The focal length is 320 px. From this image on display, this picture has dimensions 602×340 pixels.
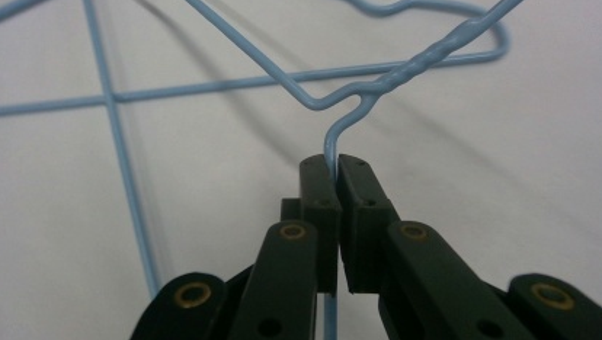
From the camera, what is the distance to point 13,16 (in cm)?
19.0

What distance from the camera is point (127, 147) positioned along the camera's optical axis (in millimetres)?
165

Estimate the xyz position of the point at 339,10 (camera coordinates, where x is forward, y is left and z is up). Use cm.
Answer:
(17.8, -2.2, 9.0)

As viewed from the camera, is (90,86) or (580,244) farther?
(90,86)

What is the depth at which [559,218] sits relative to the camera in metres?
0.143

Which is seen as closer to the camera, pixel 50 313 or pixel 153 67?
pixel 50 313

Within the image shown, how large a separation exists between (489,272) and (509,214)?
29mm

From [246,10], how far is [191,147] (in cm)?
8.6

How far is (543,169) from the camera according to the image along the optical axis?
14.9cm

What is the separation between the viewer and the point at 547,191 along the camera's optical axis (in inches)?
5.76

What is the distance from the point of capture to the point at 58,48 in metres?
0.183

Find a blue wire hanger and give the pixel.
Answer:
(402, 71)

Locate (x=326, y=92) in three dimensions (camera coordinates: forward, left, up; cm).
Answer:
(16.5, -1.3, 4.1)

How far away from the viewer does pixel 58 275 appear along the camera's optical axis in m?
0.151

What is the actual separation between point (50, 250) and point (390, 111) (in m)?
0.182

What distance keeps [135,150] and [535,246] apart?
19.8 cm

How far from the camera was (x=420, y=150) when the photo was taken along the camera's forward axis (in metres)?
0.155
